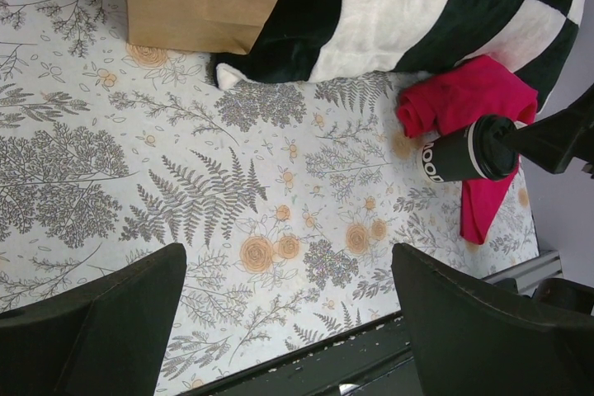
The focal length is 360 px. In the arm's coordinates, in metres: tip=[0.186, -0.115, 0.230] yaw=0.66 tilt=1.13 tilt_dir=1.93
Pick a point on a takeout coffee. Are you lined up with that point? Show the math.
Takeout coffee: pixel (465, 152)
Going straight down, the gripper lands at: (165, 254)
Error right in the image ≈ 0.356 m
Error up in the image ≈ 0.138 m
Image right, in the arm's axes = (cos(yaw), sin(yaw)) = (cos(0.66), sin(0.66)) = (0.790, 0.613)
Image up, in the arm's axes = (-sin(yaw), cos(yaw)) = (-0.613, 0.790)
Move = error right * image right + error up * image up = 0.356 * (0.790, 0.613) + 0.138 * (-0.613, 0.790) = (0.197, 0.327) m
Target = tip + move = (0.186, -0.115) + (0.197, 0.327) = (0.383, 0.212) m
Distance to move = sqrt(0.197^2 + 0.327^2) = 0.382 m
Lined up (within 0.02 m)? 0.382 >= 0.02, so no
